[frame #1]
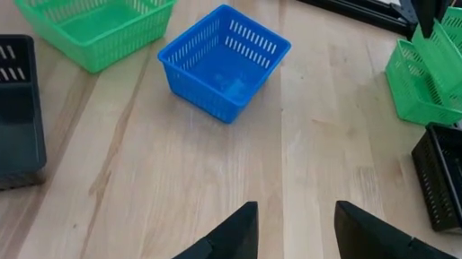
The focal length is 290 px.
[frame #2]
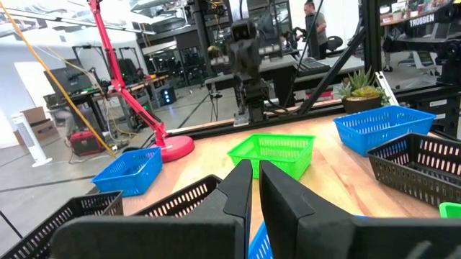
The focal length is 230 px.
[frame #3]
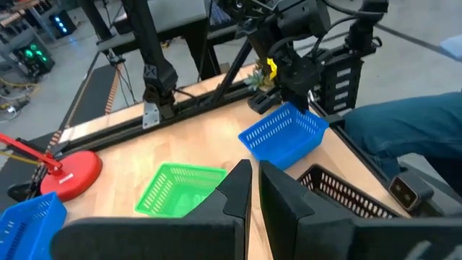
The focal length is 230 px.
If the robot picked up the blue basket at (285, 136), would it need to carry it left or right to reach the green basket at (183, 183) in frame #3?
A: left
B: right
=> A
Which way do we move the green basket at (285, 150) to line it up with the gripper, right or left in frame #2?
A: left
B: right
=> A
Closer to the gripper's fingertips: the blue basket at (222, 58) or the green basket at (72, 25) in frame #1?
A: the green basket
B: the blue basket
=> B
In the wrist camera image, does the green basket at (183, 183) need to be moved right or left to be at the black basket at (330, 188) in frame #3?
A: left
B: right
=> B
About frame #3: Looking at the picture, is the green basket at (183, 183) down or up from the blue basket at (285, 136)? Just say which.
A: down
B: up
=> A
